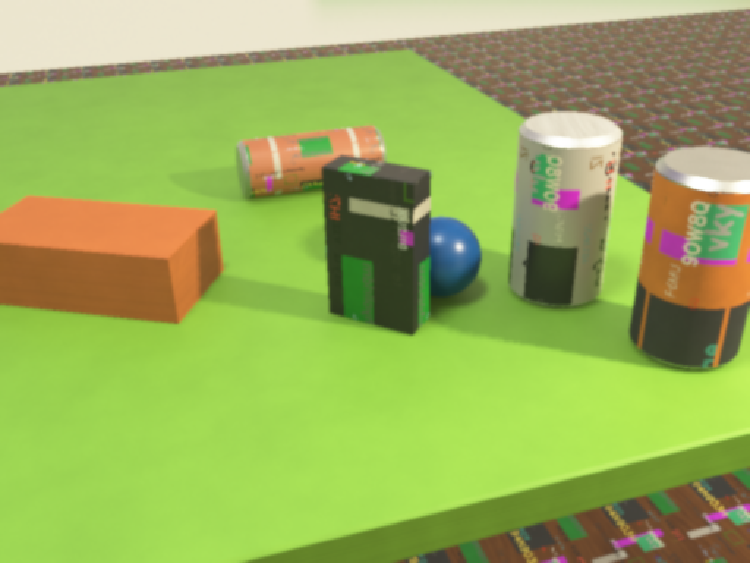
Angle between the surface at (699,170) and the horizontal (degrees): 1 degree
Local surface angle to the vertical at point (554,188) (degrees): 0 degrees
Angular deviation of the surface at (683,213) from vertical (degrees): 0 degrees
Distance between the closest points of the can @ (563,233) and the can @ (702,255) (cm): 3.5 cm
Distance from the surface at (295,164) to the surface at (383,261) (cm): 23.9 cm
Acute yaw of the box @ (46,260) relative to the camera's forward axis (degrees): 77 degrees
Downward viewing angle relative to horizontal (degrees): 29 degrees
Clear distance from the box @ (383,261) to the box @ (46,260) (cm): 9.7 cm
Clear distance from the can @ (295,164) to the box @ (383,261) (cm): 18.9 cm
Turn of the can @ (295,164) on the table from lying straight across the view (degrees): 18 degrees
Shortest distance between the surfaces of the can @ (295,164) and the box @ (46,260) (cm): 12.2 cm
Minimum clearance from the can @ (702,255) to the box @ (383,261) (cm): 13.1 cm
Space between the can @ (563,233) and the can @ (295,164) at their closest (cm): 20.0 cm
